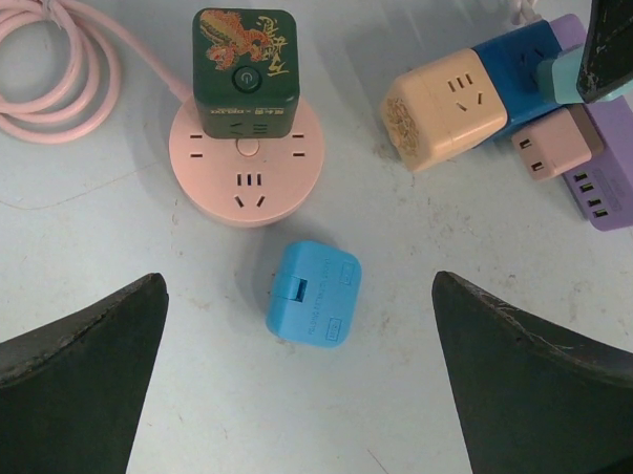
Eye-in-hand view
Question: Would the horizontal pixel coordinate of the centre be larger than that of the blue cube seen at (521, 66)?
Answer: no

Question: Suppose this photo were printed on window glass so it reads correctly from indoors. Seen from outdoors, is the blue cube seen at (521, 66) to the left or right of the blue adapter?
Answer: left

Question: Ranked by vertical place in the image, with rank 1 nearest the top edge, which of the blue adapter or the green cube seen at (244, 71) has the higher-numbered rank?
Answer: the blue adapter

